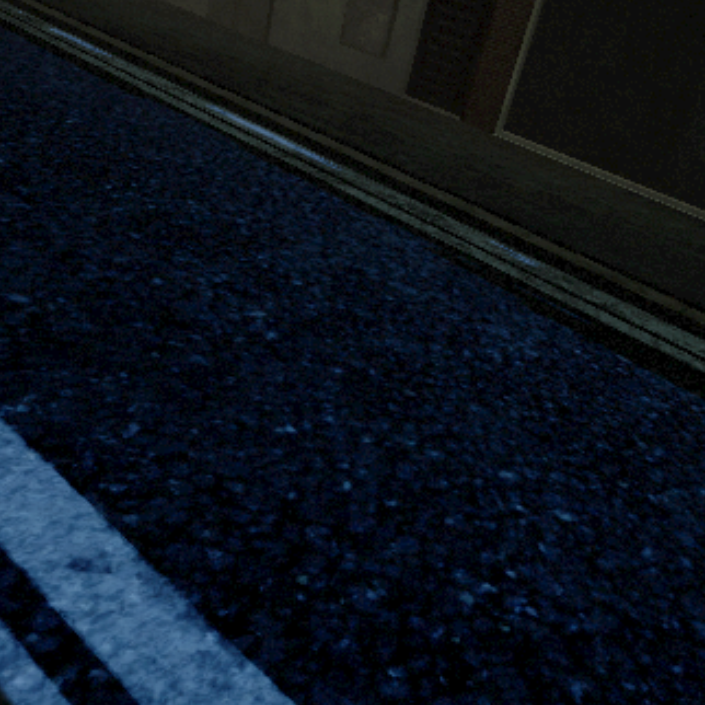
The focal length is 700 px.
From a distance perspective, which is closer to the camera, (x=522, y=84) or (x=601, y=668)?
(x=601, y=668)

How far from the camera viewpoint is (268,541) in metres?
1.45

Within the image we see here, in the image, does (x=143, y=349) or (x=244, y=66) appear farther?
(x=244, y=66)

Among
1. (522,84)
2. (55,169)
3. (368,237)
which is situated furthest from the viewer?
(522,84)

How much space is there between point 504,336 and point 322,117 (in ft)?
14.9

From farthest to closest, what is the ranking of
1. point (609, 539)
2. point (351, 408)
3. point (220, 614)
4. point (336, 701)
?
point (351, 408), point (609, 539), point (220, 614), point (336, 701)

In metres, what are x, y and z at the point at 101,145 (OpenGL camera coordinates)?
(-1.26, 1.04, -3.98)

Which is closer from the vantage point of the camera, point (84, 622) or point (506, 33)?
point (84, 622)

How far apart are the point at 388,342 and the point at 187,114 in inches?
138

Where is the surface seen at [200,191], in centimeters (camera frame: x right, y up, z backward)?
(-72, 77, -369)

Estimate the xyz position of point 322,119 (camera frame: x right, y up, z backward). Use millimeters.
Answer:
(-214, 2079, -6762)

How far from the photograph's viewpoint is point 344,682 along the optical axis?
1155 mm

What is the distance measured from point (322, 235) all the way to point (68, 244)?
1265mm

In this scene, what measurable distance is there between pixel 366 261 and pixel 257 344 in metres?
1.22

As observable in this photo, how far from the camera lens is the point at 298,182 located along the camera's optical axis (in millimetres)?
4447

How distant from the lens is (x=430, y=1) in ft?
35.3

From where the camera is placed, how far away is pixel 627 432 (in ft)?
7.72

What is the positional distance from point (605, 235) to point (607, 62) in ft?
15.3

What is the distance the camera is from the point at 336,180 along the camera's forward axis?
4.79 m

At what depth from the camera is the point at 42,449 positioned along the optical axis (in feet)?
5.14

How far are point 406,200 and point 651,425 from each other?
280cm

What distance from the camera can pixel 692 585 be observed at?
1.62m

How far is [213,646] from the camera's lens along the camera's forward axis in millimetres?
1175
